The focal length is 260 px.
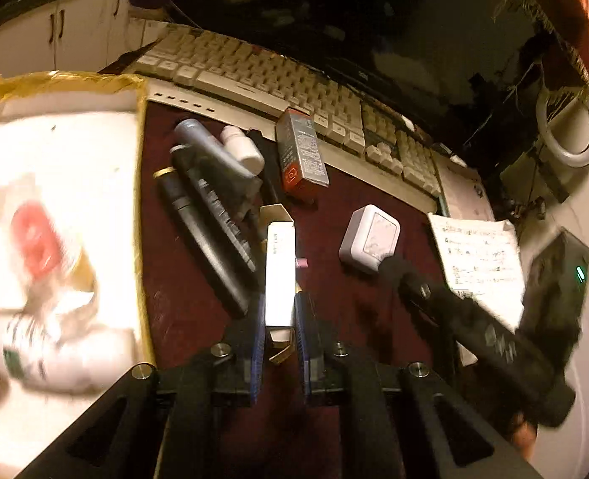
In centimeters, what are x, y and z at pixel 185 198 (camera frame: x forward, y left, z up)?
(15.7, 7.1, 2.6)

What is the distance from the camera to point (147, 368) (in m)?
0.064

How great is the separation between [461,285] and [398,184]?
0.149 m

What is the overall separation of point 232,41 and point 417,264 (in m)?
0.354

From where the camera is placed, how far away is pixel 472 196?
0.359m

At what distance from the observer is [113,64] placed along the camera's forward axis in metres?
0.210

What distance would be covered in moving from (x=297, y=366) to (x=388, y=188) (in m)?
0.235

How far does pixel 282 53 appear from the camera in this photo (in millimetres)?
295

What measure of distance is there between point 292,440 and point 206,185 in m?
0.173

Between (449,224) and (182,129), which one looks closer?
(182,129)

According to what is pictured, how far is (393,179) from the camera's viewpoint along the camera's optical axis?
31.0 centimetres

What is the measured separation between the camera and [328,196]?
241 millimetres

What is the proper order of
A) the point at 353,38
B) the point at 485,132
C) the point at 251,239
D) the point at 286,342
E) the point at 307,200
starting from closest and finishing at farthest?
the point at 286,342, the point at 251,239, the point at 307,200, the point at 353,38, the point at 485,132

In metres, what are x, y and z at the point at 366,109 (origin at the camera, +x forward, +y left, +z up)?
(0.333, -0.107, 0.187)

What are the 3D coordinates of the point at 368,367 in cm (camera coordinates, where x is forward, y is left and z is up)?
(7.0, -2.3, -3.9)

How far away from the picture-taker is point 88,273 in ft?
0.327

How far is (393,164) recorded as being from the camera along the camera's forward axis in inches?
11.90

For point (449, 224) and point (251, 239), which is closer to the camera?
point (251, 239)

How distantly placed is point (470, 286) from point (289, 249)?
0.253m

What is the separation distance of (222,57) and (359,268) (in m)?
0.278

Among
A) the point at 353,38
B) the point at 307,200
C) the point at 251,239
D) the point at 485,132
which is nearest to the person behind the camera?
the point at 251,239

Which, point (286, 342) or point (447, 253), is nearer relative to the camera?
point (286, 342)

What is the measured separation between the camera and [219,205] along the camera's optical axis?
0.164m
